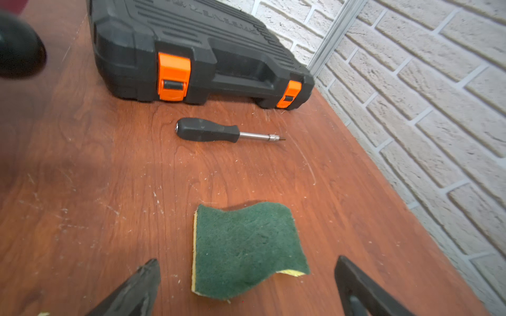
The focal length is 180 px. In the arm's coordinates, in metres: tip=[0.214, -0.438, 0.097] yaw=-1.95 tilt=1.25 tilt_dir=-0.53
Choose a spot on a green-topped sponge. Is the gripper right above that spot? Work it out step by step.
Green-topped sponge: pixel (246, 242)
Spot straight below the gripper: (215, 286)
Error right in the image ~ 0.025 m
Error up in the image ~ 0.034 m
Image right, in the arm's axes = (cos(yaw), sin(yaw)) = (cos(-1.95), sin(-1.95)) = (-0.370, -0.929)
Image up, in the arm's axes = (-sin(yaw), cos(yaw)) = (0.929, -0.370)
Move = error right * image right + error up * image up = 0.025 * (-0.370, -0.929) + 0.034 * (0.929, -0.370) = (0.022, -0.036) m
Goal = tip + move = (0.214, -0.438) + (0.022, -0.036) = (0.236, -0.474) m
Length of the move = sqrt(0.022**2 + (-0.036)**2) = 0.042 m
Lined up (within 0.02 m)? 0.042 >= 0.02, so no
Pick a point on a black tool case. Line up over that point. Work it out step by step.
Black tool case: pixel (241, 63)
Spot straight below the gripper: (215, 286)
Error right in the image ~ -0.009 m, after correcting for the viewing angle (in raw pixels, the point is right of the landing spot)
Error up in the image ~ 0.289 m
Image right, in the arm's axes = (cos(yaw), sin(yaw)) = (cos(-1.95), sin(-1.95)) = (-0.370, -0.929)
Image up, in the arm's axes = (-sin(yaw), cos(yaw)) = (0.929, -0.370)
Move = error right * image right + error up * image up = -0.009 * (-0.370, -0.929) + 0.289 * (0.929, -0.370) = (0.272, -0.099) m
Goal = tip + move = (0.214, -0.438) + (0.272, -0.099) = (0.486, -0.537) m
Length of the move = sqrt(0.272**2 + (-0.099)**2) = 0.289 m
Lined up already (within 0.02 m)? 0.289 >= 0.02, so no
